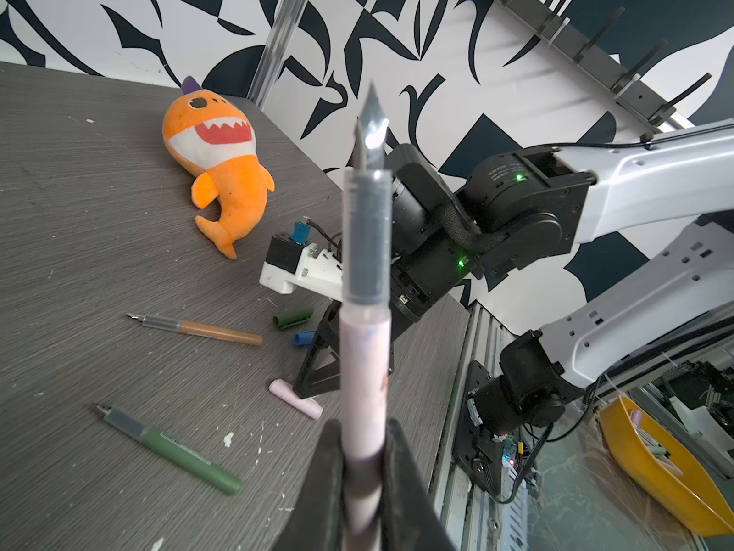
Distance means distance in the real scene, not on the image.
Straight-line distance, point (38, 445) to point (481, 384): 511 millimetres.
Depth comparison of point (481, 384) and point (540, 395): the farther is point (481, 384).
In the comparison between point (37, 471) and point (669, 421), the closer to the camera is point (37, 471).
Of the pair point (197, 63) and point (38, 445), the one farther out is point (197, 63).
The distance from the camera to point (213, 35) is 592 millimetres.
